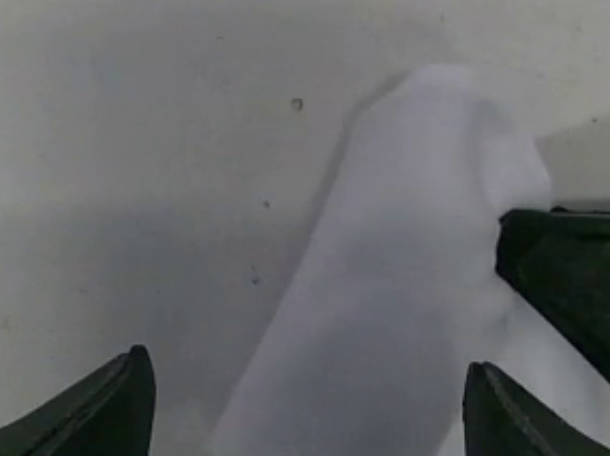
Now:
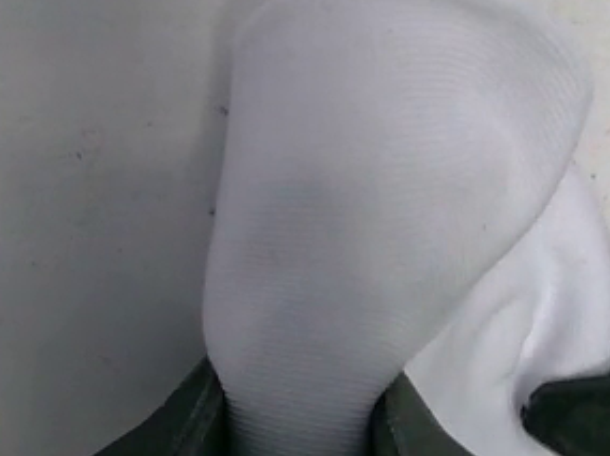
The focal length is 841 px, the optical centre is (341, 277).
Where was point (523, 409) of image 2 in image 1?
moved
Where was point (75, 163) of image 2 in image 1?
[152, 239]
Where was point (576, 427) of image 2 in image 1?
moved
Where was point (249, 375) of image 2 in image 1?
moved
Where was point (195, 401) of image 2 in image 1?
on the gripper
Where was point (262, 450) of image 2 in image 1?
moved
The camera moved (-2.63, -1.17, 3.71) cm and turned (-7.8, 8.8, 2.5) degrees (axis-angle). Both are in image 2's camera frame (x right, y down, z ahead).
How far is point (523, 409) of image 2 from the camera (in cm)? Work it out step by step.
Match in image 1: it moved, so can't triangulate
Depth ≈ 19.1 cm
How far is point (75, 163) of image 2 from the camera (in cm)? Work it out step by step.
Match in image 1: (152, 239)
Lens distortion: small
With the camera's turn undone = (152, 239) rotated by (7.8, -8.8, -2.5) degrees = (2, 130)
Shift in x = 2 − 75 = -73 px
Pixels from centre = 2 − 341 = -339 px
Depth = (focal length × move right − pixels from centre × move ahead) / shift = (841 × (-2.63) − (-339) × 3.71) / (-73) = (-2211.83 − (-1257.69)) / (-73) = -954.14 / (-73) = 13.1 cm
